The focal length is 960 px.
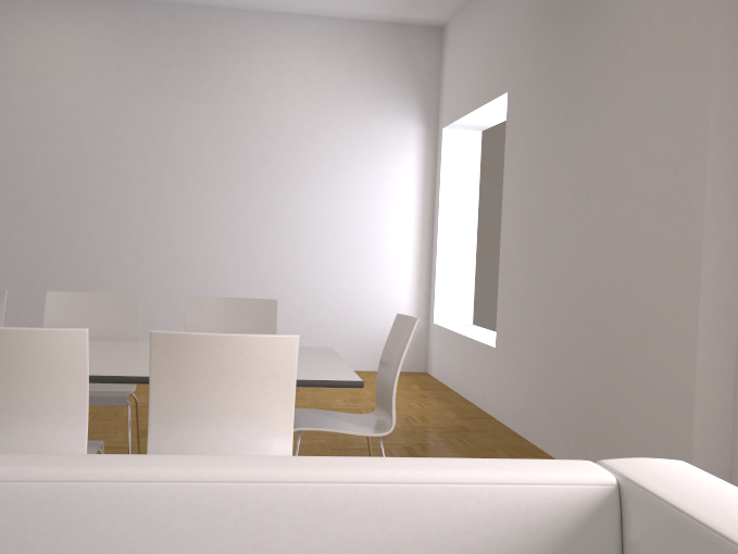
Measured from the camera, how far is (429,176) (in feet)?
31.9

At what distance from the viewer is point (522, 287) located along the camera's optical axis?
21.8 ft

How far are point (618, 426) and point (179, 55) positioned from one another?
243 inches

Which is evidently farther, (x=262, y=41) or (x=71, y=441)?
(x=262, y=41)

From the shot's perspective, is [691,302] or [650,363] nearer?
[691,302]

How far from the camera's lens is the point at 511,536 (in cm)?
156

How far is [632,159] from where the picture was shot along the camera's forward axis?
190 inches

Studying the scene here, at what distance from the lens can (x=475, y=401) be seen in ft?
25.5

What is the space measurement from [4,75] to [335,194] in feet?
10.7

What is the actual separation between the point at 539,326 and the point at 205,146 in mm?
4478

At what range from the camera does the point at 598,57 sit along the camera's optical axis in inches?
211

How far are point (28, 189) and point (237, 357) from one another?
6768mm

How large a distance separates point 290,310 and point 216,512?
26.6ft

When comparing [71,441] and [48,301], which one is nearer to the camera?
[71,441]

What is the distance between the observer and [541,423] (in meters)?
6.09

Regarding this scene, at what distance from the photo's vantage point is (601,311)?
516cm

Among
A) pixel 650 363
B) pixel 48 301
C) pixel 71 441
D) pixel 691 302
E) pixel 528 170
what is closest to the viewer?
pixel 71 441

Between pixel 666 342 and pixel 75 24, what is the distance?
22.7ft

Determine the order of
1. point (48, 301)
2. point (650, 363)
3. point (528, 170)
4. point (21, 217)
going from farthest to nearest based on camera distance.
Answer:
point (21, 217), point (528, 170), point (48, 301), point (650, 363)

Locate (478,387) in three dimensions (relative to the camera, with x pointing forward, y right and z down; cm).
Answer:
(770, 88, 88)

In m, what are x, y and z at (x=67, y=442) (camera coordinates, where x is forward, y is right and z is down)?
(3.15, -0.96, 0.53)

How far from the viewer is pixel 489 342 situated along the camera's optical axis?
25.1 feet

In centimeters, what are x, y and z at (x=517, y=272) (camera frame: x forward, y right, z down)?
(675, 105, -3)
